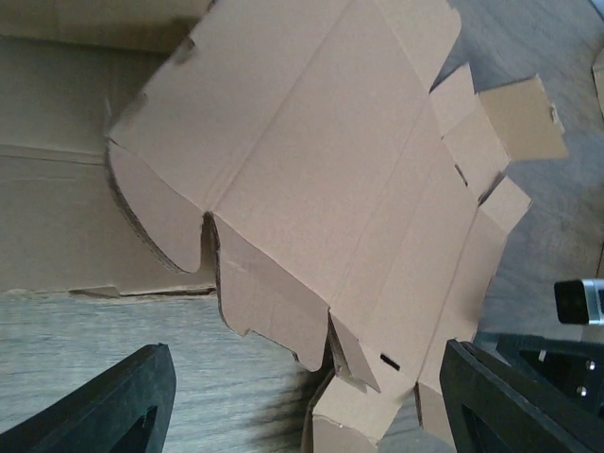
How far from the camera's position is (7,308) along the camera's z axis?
0.516 feet

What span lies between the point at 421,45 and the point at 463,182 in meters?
0.14

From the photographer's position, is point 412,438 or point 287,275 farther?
point 412,438

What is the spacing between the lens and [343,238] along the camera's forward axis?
221 millimetres

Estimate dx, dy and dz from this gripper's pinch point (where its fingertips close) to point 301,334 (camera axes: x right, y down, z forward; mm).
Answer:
(-3, 13, 74)

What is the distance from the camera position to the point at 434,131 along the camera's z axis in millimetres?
292

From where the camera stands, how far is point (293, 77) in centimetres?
18.8

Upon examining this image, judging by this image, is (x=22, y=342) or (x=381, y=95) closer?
(x=22, y=342)

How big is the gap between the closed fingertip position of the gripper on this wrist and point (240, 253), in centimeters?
7.6

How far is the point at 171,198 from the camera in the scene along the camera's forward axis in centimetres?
14.2

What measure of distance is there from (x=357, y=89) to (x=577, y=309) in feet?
0.97

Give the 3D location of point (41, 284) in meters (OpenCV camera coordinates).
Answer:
(-0.093, 0.019, 0.129)

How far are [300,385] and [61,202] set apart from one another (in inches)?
7.24

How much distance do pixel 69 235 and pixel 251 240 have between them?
0.07 meters

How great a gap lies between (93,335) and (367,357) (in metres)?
0.17

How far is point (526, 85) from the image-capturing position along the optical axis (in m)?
0.28

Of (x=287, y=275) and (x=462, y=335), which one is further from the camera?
(x=462, y=335)

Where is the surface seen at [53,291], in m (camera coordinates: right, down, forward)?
(-0.091, 0.022, 0.132)

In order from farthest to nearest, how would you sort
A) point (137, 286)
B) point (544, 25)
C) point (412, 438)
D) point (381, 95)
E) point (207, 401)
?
point (544, 25) > point (412, 438) > point (381, 95) > point (207, 401) > point (137, 286)

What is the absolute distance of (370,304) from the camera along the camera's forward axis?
0.25 m

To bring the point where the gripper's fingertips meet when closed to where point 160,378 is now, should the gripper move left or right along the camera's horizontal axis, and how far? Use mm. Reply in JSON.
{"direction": "left", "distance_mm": 36}

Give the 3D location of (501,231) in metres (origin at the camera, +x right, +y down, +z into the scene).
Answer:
(0.200, 0.002, 0.376)

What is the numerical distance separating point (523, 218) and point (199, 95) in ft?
1.30

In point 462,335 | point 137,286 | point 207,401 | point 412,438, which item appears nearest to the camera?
point 137,286

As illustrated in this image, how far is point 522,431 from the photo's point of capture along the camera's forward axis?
0.06 metres

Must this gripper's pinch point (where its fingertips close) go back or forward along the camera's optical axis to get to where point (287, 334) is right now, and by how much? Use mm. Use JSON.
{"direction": "forward", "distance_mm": 65}

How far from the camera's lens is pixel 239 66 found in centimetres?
16.3
